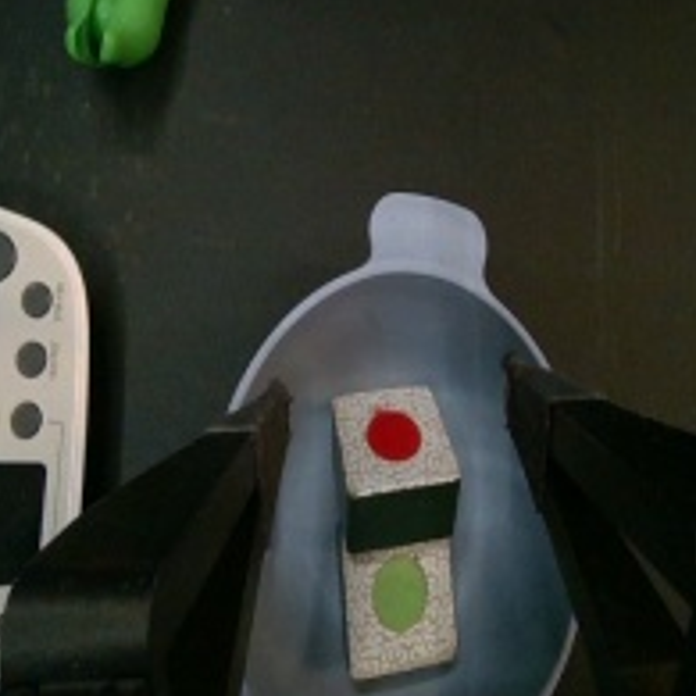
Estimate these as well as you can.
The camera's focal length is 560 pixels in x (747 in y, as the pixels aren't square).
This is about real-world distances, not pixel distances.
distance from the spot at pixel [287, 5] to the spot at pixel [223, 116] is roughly 0.042 m
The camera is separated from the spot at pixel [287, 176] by 0.210 m.
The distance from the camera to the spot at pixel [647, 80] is 0.230 m.
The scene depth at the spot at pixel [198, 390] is 0.203 m.
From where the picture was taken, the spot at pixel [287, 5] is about 0.213 m away.
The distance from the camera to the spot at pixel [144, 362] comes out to 0.201 m.
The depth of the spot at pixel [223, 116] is 0.209 m.
